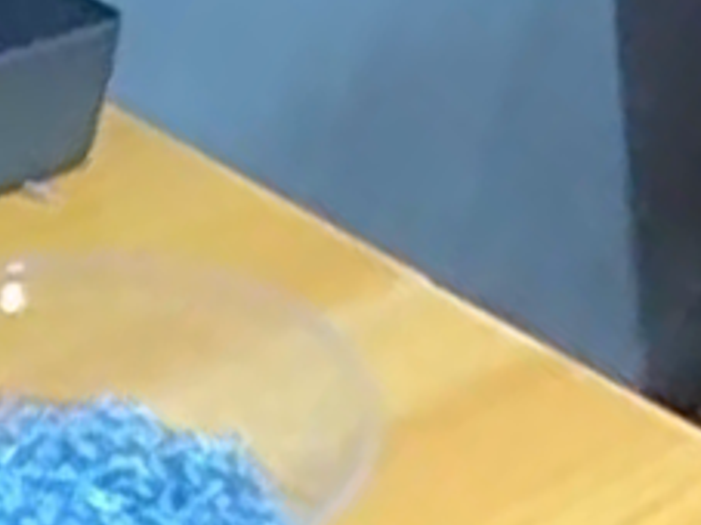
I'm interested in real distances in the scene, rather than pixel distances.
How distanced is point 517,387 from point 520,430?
2.0cm

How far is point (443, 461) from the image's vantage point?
0.603 metres

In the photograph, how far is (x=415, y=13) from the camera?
3.602 feet

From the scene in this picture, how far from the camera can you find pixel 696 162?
51.35 inches

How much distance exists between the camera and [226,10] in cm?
99.5

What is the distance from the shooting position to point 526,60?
1.187 meters

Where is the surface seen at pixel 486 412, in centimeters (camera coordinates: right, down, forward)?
(3.9, 4.2, 61.8)

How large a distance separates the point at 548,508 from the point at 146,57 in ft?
1.462

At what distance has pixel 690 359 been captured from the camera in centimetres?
142.0

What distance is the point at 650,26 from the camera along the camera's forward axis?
122.8 cm

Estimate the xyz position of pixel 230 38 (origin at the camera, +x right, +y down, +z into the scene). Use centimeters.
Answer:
(-5.5, -10.2, 100.4)

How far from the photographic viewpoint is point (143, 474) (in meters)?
0.546

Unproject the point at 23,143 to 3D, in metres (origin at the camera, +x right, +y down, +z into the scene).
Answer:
(-0.104, -0.038, 0.699)

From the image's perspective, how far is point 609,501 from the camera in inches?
23.23
